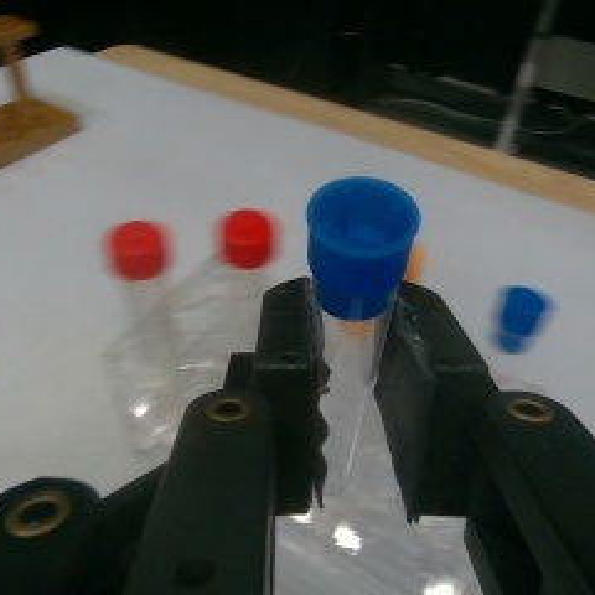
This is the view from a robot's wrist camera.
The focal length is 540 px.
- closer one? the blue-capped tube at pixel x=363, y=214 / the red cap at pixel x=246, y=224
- The blue-capped tube
